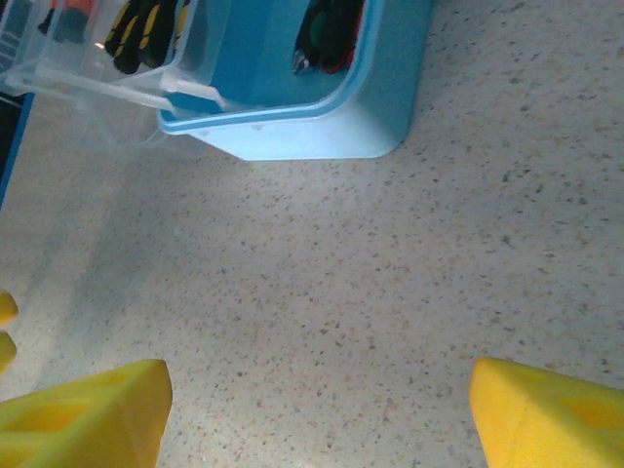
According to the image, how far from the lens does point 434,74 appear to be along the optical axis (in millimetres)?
221

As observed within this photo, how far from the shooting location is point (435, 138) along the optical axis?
212 mm

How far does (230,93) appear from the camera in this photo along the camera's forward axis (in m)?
0.28

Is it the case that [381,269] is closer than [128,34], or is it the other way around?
[381,269]

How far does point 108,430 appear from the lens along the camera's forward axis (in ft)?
0.22

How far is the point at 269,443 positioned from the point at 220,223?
0.16 meters

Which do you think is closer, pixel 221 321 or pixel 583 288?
pixel 583 288

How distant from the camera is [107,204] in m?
0.40

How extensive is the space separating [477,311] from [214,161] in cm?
23.2

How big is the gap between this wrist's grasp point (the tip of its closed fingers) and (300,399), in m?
0.14

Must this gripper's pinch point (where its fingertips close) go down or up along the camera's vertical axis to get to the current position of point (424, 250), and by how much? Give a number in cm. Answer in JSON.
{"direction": "up", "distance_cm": 2.8}

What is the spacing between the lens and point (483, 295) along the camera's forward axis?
0.594ft

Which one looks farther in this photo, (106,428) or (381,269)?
(381,269)

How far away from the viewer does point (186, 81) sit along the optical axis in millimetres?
204

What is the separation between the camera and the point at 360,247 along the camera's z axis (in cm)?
22.3

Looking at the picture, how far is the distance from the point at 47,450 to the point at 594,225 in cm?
19.6

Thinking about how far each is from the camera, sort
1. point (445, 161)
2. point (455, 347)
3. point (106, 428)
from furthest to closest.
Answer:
point (445, 161)
point (455, 347)
point (106, 428)

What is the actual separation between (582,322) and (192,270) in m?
0.25

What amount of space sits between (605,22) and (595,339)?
0.479 feet

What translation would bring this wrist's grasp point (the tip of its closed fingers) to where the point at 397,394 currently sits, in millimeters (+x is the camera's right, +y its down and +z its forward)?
(41, 45, 100)

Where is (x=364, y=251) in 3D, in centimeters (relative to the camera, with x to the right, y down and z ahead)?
(2.9, 0.8, 22.2)

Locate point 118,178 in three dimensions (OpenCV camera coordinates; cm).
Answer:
(-20.6, -6.2, 40.1)

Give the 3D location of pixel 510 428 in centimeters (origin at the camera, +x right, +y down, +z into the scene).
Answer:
(3.9, 3.8, 7.5)

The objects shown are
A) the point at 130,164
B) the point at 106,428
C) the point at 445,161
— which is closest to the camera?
the point at 106,428

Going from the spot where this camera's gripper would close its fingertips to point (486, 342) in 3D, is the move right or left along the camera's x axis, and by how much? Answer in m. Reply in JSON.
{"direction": "right", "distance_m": 0.079}

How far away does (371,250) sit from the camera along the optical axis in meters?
0.22

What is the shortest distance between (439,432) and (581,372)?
0.219ft
